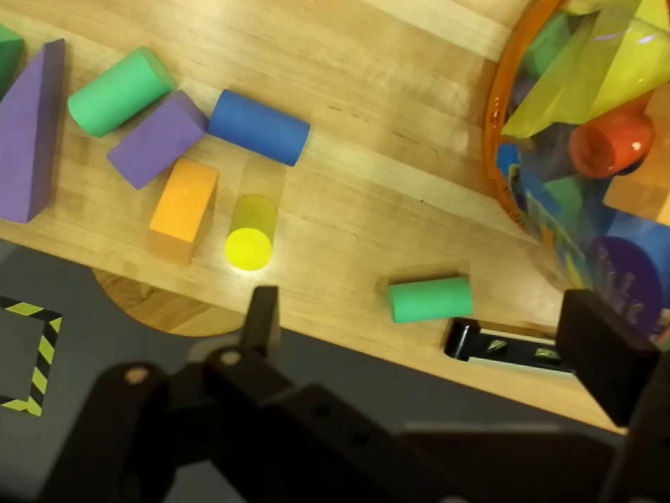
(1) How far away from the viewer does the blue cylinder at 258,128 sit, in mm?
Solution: 391
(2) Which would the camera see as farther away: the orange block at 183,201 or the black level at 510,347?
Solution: black level
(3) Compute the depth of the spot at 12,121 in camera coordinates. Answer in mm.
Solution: 388
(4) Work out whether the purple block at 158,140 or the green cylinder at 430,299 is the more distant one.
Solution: green cylinder
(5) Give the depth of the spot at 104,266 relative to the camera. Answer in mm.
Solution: 478
